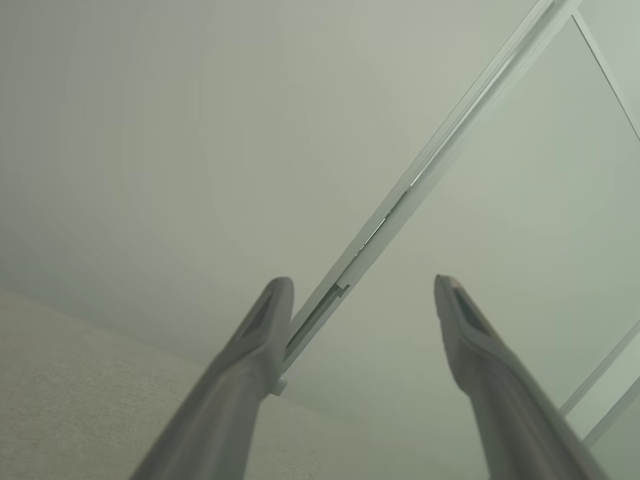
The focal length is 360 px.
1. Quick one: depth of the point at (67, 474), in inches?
Close to 9.8 in.
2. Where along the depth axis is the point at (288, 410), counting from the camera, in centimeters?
Roughly 48.5 cm.
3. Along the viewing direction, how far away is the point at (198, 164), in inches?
It's about 25.0 in away.
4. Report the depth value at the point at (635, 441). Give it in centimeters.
Roughly 100.0 cm.
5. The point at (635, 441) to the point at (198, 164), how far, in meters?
1.546 m or so.
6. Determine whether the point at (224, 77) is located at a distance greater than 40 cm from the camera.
yep
